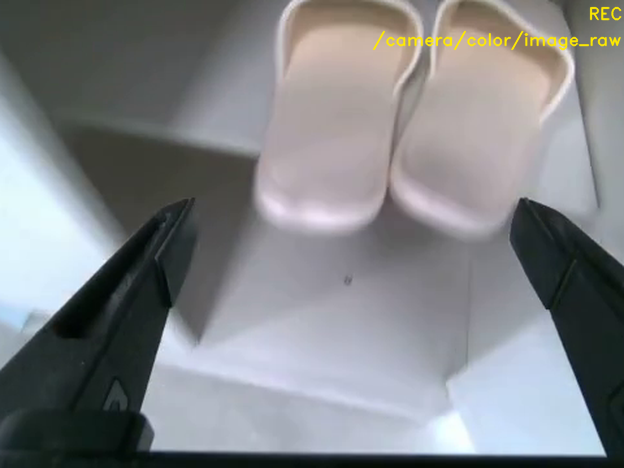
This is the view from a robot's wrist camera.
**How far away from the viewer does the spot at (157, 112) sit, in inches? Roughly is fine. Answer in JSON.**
{"answer_in": 11}

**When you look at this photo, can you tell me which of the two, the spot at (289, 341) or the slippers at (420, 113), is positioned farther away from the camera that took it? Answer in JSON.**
{"answer": "spot at (289, 341)"}

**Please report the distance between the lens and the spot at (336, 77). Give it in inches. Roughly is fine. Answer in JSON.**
{"answer_in": 10}

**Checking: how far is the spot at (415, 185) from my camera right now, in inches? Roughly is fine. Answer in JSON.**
{"answer_in": 9}

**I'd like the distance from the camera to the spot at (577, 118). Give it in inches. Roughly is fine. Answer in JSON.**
{"answer_in": 11}

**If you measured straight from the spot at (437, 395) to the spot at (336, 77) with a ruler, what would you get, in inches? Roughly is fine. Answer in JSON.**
{"answer_in": 13}

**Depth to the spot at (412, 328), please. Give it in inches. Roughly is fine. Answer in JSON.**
{"answer_in": 17}

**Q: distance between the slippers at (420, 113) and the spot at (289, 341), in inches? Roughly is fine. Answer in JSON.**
{"answer_in": 11}

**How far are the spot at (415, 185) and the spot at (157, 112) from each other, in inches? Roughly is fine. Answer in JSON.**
{"answer_in": 7}

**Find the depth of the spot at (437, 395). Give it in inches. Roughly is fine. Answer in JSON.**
{"answer_in": 17}

